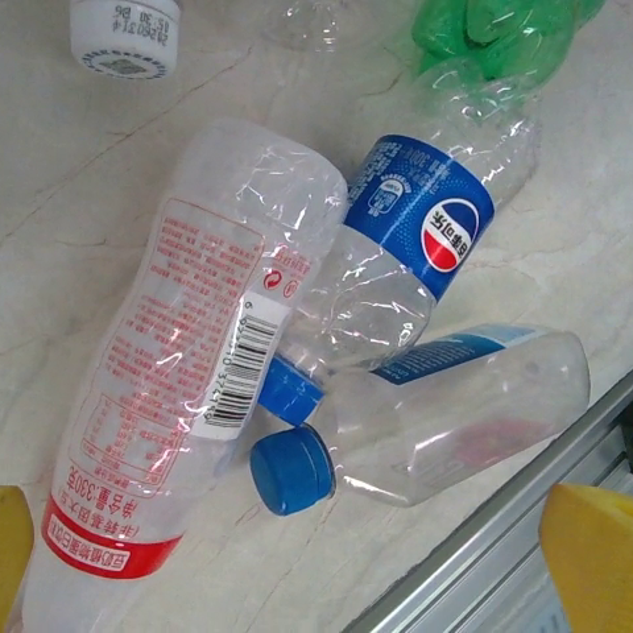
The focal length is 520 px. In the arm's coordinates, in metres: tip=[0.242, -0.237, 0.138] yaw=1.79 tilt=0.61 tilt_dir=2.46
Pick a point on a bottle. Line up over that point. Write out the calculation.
Bottle: pixel (398, 431)
Where the gripper would land: (177, 424)
Error right in the image ≈ 0.087 m
Error up in the image ≈ -0.017 m
Image right, in the arm's axes = (cos(yaw), sin(yaw)) = (cos(1.79), sin(1.79)) = (-0.217, 0.976)
Image up, in the arm's axes = (-sin(yaw), cos(yaw)) = (-0.976, -0.217)
Move = error right × image right + error up × image up = 0.087 × (-0.217, 0.976) + (-0.017) × (-0.976, -0.217) = (-0.002, 0.089) m
Goal = tip + move = (0.242, -0.237) + (-0.002, 0.089) = (0.240, -0.148) m
Length of the move = √((-0.002)² + 0.089²) = 0.089 m
Lined up before the move (within 0.02 m)? 0.089 ≥ 0.02, so no
